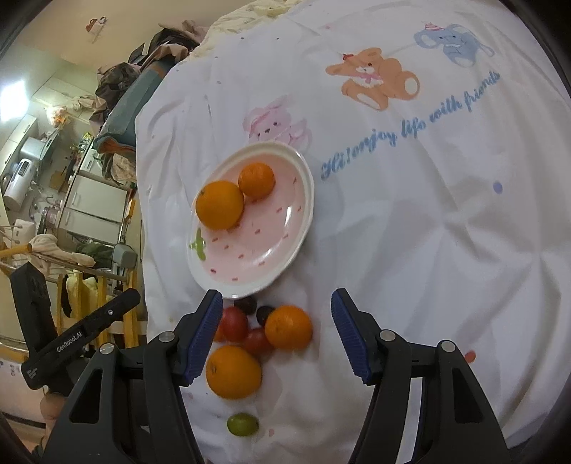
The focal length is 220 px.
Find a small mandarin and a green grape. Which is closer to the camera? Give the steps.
Small mandarin: pixel (256, 180), depth ~ 24.9 cm
Green grape: pixel (242, 423), depth ~ 16.8 cm
Compare the depths: 16.8 < 24.9
Answer: green grape
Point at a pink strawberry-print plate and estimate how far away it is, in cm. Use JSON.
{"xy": [289, 257], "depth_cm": 19.9}
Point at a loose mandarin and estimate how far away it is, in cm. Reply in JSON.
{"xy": [288, 327], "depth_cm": 17.3}
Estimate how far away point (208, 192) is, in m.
0.253
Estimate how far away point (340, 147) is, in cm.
21.0
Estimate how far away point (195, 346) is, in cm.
7.6
